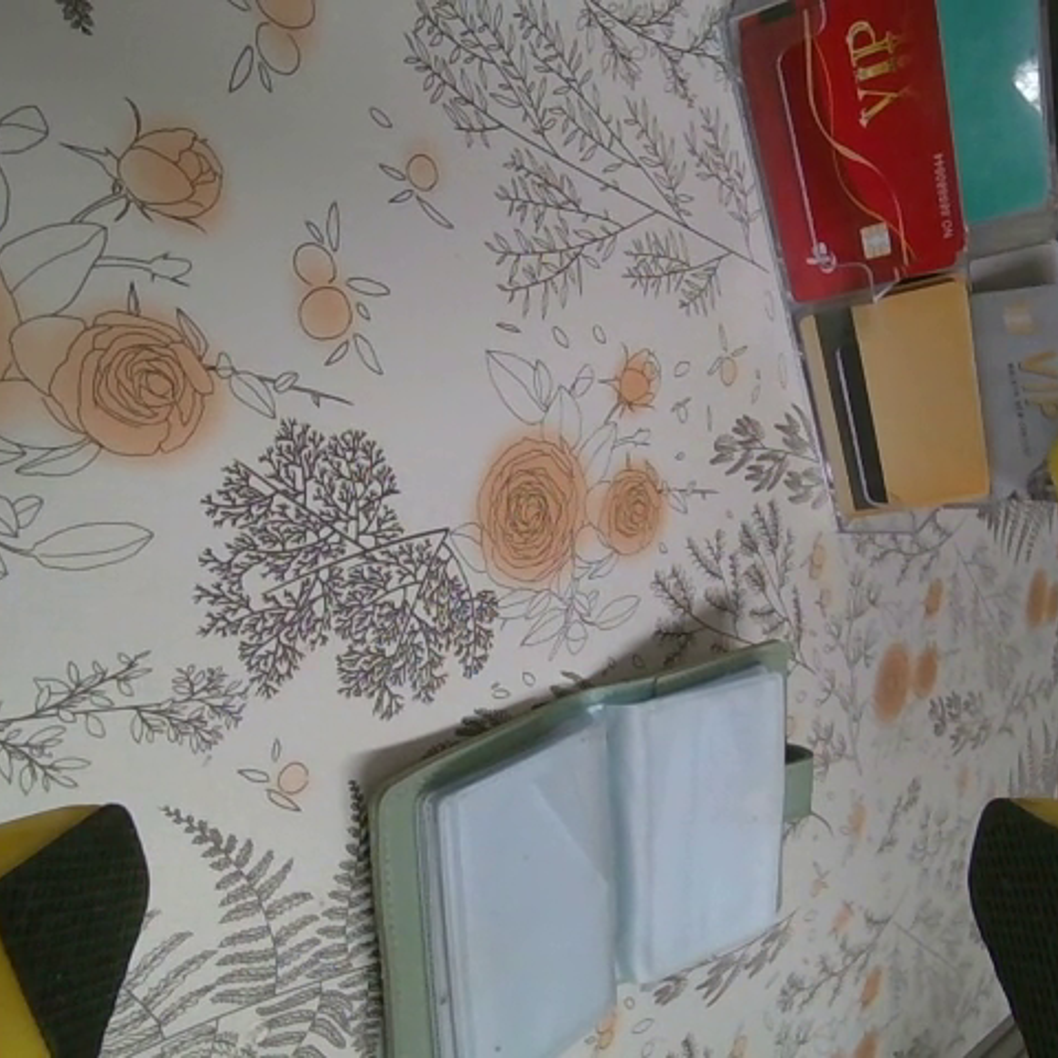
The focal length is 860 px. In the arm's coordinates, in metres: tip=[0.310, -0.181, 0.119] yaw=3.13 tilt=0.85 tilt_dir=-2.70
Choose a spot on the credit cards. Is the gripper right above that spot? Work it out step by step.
Credit cards: at (849, 144)
Spot straight below the gripper: (168, 665)
Error right in the picture: about 0.210 m
Error up in the picture: about 0.133 m
Picture right, in the arm's axes = (cos(yaw), sin(yaw)) = (cos(3.13), sin(3.13)) = (-1.000, 0.012)
Picture up, in the arm's axes = (-sin(yaw), cos(yaw)) = (-0.012, -1.000)
Move = error right * picture right + error up * picture up = 0.210 * (-1.000, 0.012) + 0.133 * (-0.012, -1.000) = (-0.212, -0.130) m
Target = tip + move = (0.310, -0.181) + (-0.212, -0.130) = (0.098, -0.311) m
Length of the move = sqrt((-0.212)^2 + (-0.130)^2) = 0.249 m
Lined up (within 0.02 m)? 0.249 >= 0.02, so no
